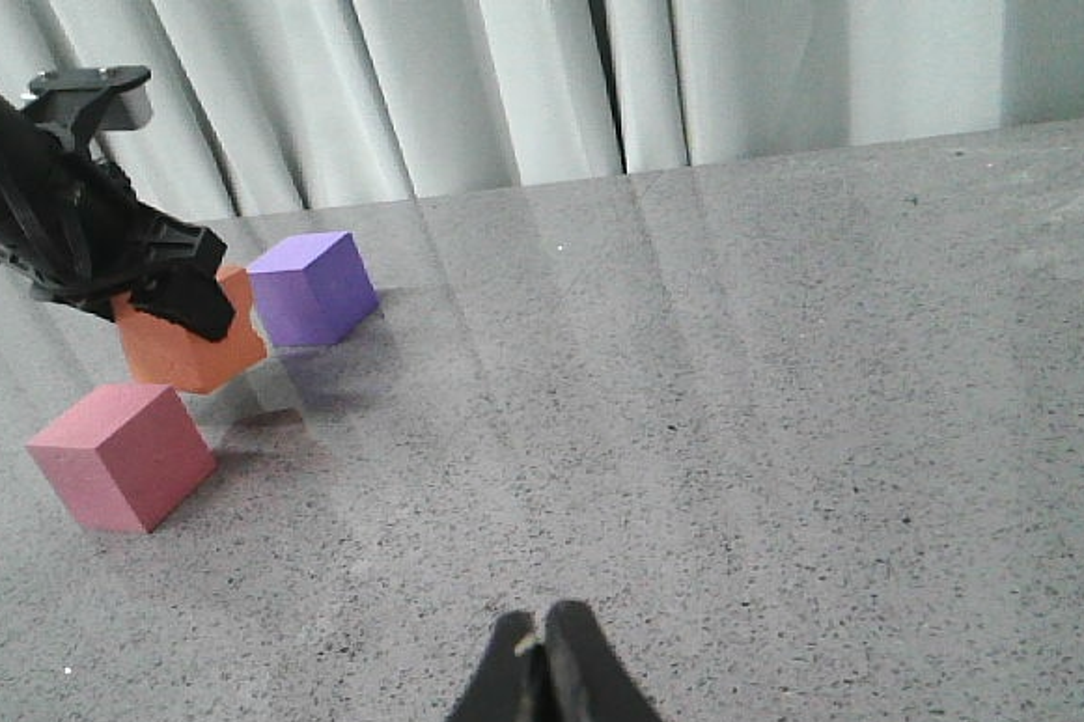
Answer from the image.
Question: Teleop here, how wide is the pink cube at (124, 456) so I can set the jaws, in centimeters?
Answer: Probably around 8.2 centimeters.

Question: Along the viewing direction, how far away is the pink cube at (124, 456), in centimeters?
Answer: 47.9 centimeters.

